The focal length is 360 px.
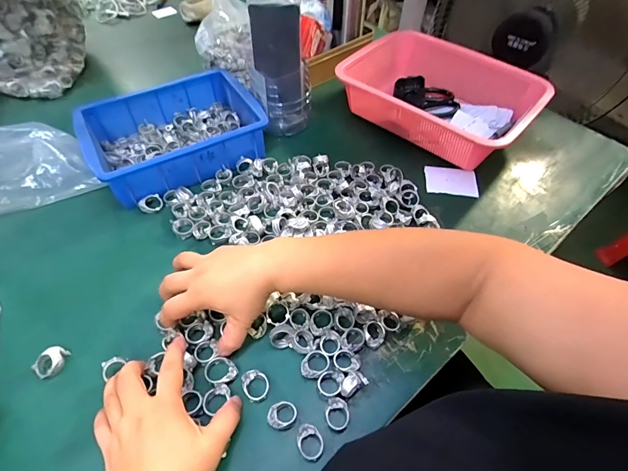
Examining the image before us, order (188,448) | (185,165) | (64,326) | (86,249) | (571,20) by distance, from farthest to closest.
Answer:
(571,20) > (185,165) > (86,249) > (64,326) > (188,448)

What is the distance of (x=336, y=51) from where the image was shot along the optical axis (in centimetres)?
71.6

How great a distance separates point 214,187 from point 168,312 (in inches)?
8.69

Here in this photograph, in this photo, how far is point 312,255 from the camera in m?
0.341

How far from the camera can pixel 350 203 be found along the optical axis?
0.507 metres

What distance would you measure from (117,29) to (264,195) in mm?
668

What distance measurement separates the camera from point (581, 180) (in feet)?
1.781

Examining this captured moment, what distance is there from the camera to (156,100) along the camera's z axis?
1.909 ft

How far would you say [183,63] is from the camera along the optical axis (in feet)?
2.906

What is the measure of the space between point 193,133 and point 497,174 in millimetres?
477

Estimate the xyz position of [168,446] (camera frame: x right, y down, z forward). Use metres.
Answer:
(-0.117, 0.169, 0.291)

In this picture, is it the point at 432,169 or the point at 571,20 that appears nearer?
the point at 432,169

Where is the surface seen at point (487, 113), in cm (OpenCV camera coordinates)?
(27.8, -19.7, 58.4)

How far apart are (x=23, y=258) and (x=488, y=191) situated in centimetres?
62.8

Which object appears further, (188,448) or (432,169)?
(432,169)

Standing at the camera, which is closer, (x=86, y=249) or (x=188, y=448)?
(x=188, y=448)

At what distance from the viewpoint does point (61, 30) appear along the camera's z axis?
667 millimetres

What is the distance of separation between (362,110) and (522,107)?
0.814 ft

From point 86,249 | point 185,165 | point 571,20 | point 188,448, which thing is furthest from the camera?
point 571,20

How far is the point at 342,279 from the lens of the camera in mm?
337

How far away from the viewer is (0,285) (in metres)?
0.408

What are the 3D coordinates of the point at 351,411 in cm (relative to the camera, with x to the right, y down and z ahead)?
(3.7, 17.2, 35.6)

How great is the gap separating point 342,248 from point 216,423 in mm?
190
